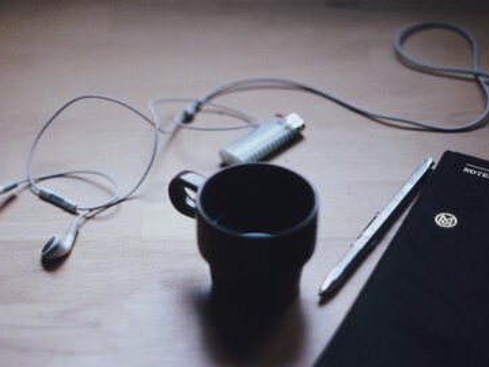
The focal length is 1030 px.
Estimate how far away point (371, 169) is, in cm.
74.9
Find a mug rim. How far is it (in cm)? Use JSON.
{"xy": [258, 234], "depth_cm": 61.1}
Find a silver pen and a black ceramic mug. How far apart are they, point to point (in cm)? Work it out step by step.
Silver pen: at (374, 231), depth ≈ 69.7 cm
Black ceramic mug: at (250, 230), depth ≈ 66.8 cm
Offset in the image plane ≈ 8.7 cm
Depth offset = 69.7 − 66.8 = 2.9 cm
Straight-line distance = √(offset in the image plane² + depth offset²) = √(8.7² + 2.9²) = 9.2 cm
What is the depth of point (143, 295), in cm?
68.3
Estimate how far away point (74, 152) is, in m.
0.785
